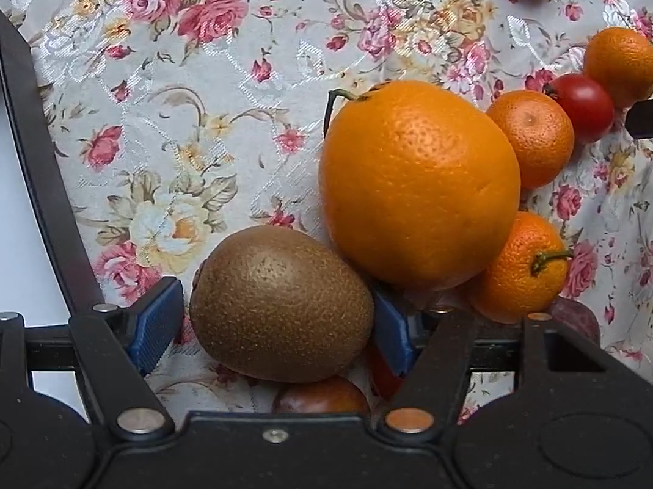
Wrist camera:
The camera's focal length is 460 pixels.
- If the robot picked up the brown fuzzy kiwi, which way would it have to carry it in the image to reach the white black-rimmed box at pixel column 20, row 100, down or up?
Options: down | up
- up
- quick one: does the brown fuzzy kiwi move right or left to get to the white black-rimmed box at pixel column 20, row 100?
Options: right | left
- left
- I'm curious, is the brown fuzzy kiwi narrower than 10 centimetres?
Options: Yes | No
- Yes
